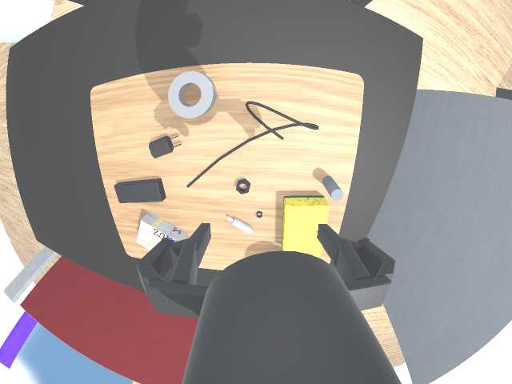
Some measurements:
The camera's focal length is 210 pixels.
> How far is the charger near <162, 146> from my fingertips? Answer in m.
0.210 m
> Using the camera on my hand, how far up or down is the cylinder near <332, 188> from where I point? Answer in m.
up: 0.006 m
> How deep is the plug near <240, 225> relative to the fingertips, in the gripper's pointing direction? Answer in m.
0.170 m
